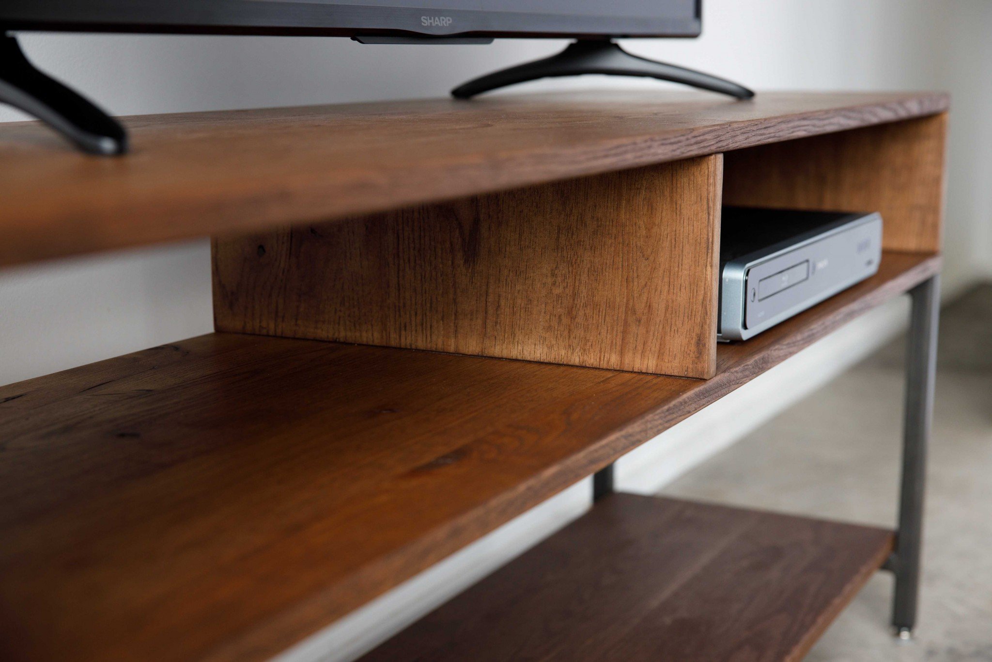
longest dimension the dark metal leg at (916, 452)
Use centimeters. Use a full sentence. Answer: The estimate for the length of the dark metal leg at (916, 452) is 32.8 cm.
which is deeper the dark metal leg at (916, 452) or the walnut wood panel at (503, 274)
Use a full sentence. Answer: Looking at the dark metal leg at (916, 452) and the walnut wood panel at (503, 274), the one further back is the dark metal leg.
